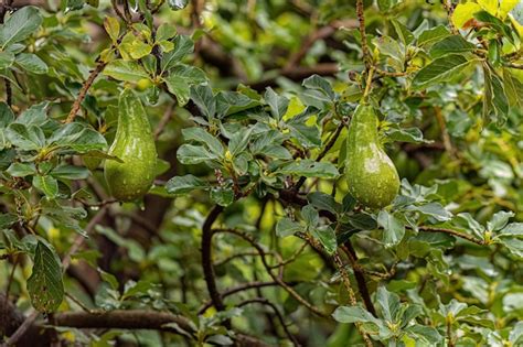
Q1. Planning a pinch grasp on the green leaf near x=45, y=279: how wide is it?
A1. 0.05 meters

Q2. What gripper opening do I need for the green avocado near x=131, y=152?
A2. 0.06 meters

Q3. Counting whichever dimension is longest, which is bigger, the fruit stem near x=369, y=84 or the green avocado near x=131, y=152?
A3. The green avocado

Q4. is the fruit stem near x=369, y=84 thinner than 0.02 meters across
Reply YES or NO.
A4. YES

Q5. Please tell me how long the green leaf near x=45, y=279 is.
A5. 0.10 meters

